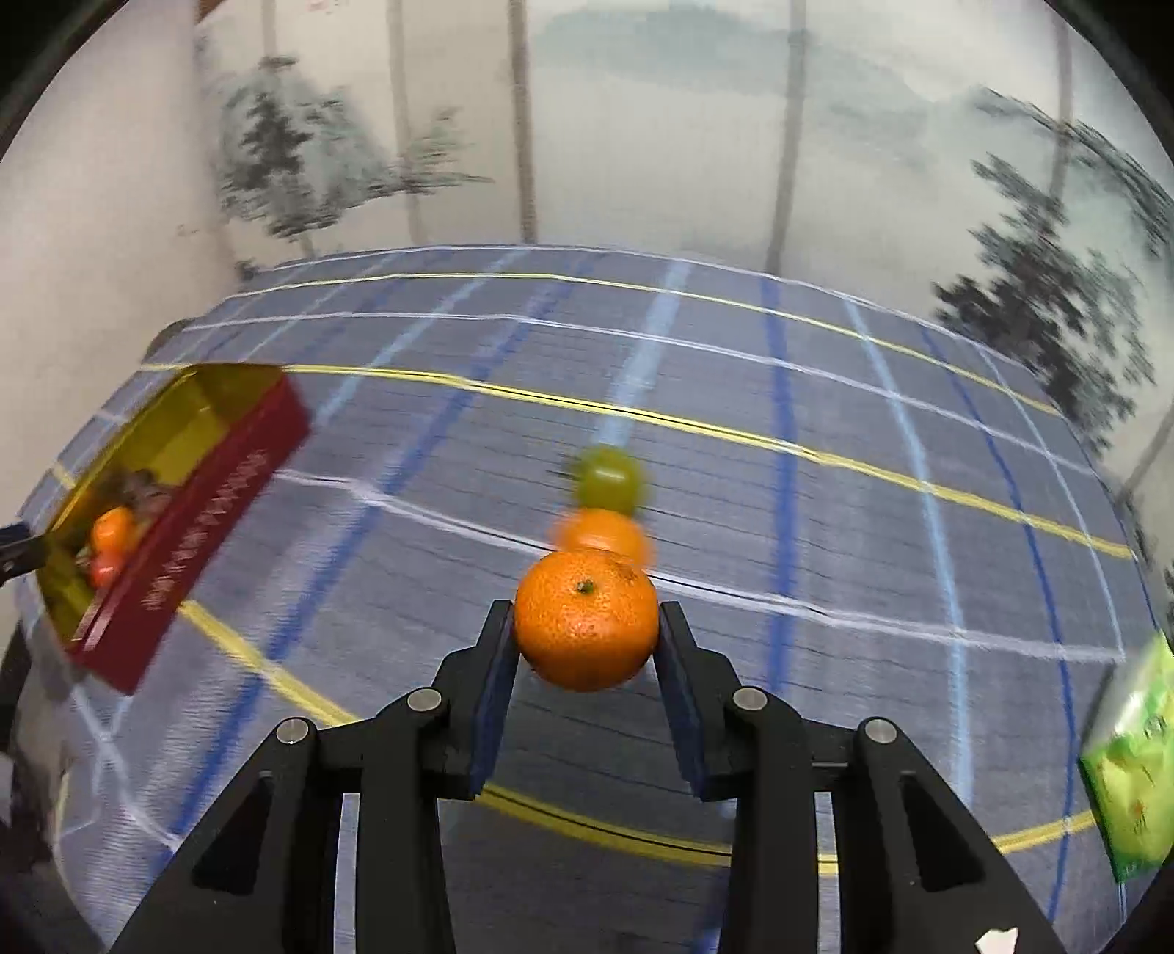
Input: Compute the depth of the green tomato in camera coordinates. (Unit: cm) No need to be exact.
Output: 19 cm
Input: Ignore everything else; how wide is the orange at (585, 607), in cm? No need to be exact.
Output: 4 cm
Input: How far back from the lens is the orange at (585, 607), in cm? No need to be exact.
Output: 10 cm
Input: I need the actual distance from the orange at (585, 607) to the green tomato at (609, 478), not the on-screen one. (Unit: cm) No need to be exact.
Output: 10 cm
